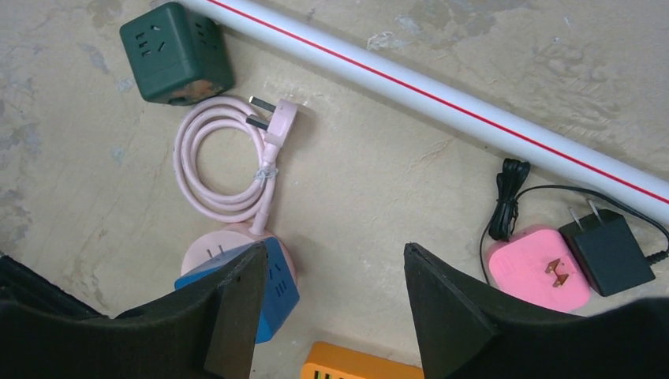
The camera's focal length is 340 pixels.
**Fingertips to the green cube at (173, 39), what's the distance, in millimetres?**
203mm.

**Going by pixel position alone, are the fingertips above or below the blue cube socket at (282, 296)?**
In the shot, the fingertips are above the blue cube socket at (282, 296).

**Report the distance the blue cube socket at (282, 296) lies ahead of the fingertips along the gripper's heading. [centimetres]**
That'd be 3.8cm.

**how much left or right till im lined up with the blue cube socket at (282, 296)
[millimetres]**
For the blue cube socket at (282, 296): 42mm left.

